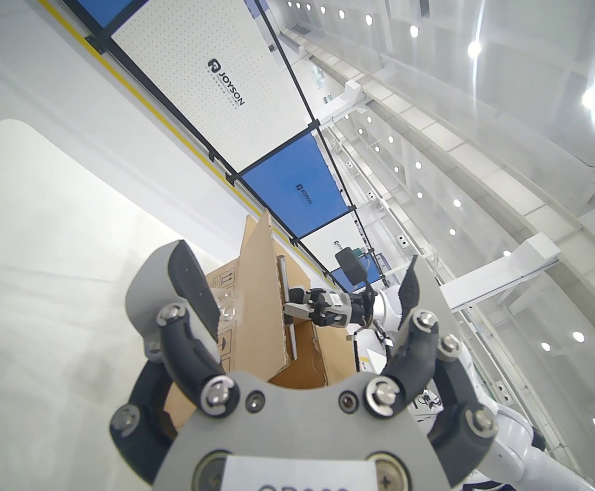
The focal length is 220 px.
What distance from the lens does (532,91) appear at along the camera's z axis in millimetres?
4960

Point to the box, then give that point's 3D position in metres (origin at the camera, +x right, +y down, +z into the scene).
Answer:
(260, 297), at (-0.050, 0.061, 0.257)

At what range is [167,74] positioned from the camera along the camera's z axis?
161.4 centimetres

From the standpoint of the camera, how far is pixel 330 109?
9480 mm

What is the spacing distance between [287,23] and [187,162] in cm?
1240.0

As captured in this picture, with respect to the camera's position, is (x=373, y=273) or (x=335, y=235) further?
(x=373, y=273)

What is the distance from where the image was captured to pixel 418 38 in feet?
23.62

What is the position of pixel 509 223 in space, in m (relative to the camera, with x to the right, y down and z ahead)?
(6.134, -0.644, 6.293)

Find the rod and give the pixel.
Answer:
(284, 276)

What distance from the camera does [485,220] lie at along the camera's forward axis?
23.024ft

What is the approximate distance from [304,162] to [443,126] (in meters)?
7.99

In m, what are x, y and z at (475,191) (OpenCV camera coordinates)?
(5.640, -1.782, 7.079)

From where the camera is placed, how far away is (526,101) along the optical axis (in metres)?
5.20

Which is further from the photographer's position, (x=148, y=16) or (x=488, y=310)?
(x=488, y=310)

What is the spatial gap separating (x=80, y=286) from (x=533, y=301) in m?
10.07

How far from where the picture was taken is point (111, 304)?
1.041 feet

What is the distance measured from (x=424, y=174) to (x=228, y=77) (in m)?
8.89

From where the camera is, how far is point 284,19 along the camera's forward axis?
953.6 cm
